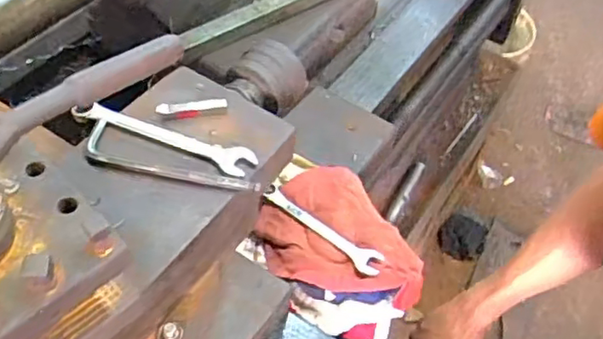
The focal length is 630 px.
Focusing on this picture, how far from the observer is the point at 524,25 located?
78.81 inches

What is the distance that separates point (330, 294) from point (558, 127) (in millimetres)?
1730

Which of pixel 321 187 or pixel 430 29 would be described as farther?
pixel 430 29

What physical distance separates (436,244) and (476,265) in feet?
0.380

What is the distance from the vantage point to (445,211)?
1.776 m

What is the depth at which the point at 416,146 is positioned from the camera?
140.1 centimetres

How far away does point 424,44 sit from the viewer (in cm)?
97.8

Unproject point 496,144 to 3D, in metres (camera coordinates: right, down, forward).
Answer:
(0.624, -0.081, 2.006)

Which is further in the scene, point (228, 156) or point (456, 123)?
point (456, 123)

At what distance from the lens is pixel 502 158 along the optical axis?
195.9cm

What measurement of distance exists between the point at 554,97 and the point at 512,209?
60.1 centimetres

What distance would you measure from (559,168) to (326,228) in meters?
1.498

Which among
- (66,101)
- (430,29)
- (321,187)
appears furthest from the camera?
(430,29)

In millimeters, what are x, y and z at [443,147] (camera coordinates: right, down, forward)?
(326, -50, 1436)

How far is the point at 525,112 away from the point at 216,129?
1806 mm

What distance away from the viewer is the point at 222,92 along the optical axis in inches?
22.68

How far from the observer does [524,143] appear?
203.4cm

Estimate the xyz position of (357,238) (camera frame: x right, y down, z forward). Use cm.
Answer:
(5.8, 7.2, 64.6)

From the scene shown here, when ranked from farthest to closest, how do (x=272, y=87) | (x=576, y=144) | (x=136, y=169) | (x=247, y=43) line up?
(x=576, y=144)
(x=247, y=43)
(x=272, y=87)
(x=136, y=169)

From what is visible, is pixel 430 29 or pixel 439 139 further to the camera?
pixel 439 139

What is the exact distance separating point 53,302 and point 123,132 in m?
0.218

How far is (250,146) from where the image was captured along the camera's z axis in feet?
1.778

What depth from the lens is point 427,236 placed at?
1710 mm
